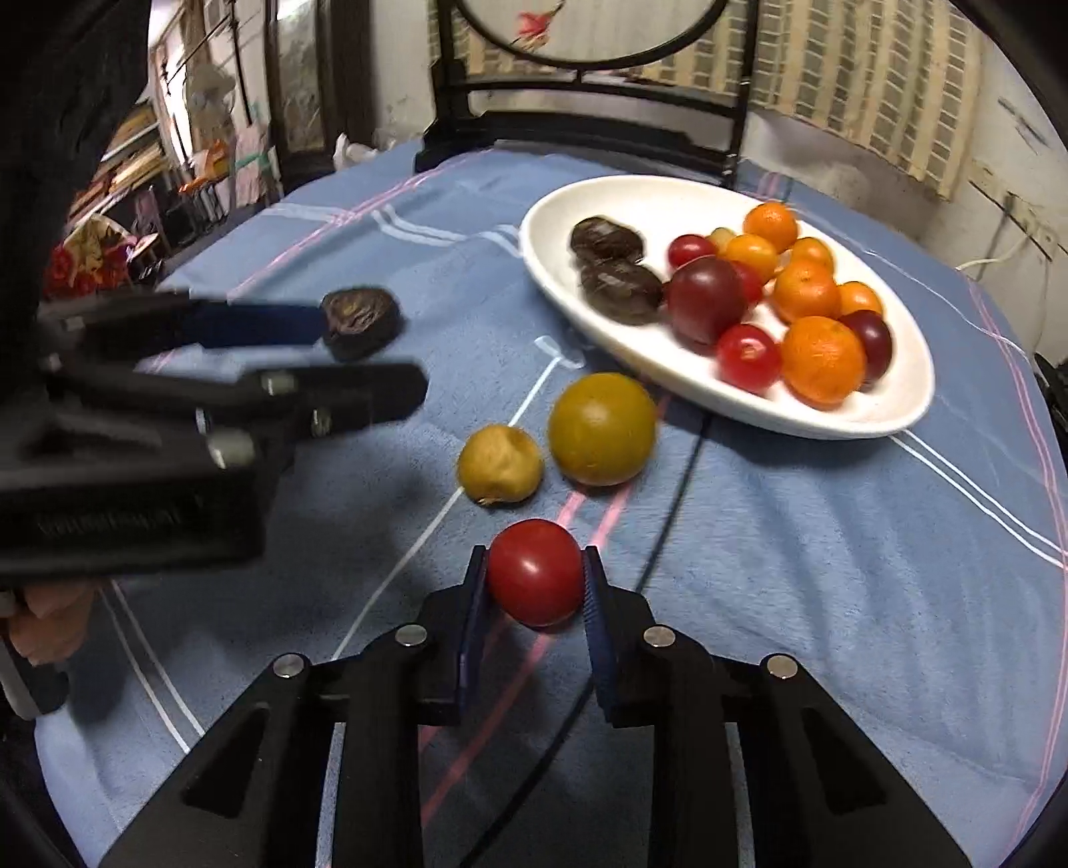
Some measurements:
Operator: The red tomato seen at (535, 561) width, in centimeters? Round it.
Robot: It's about 3cm across.
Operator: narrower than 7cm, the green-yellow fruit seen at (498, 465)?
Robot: yep
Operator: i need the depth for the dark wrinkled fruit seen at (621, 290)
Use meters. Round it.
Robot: It's about 0.18m away.
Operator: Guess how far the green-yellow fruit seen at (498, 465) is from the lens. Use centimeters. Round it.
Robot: Maybe 13cm.
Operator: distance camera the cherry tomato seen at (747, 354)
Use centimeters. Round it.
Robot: That's 15cm.
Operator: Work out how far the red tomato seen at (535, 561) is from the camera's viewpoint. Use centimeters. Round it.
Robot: Its depth is about 11cm.
